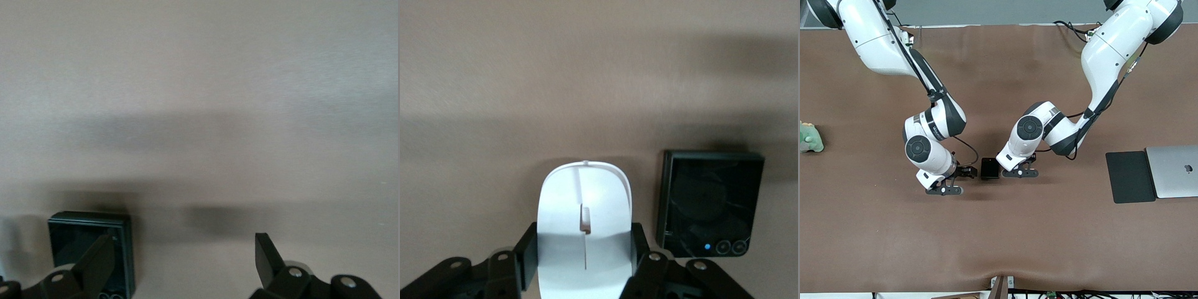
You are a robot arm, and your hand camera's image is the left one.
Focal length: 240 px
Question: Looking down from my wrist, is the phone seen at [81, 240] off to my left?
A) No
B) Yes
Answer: B

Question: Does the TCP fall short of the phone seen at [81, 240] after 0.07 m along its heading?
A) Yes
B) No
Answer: B

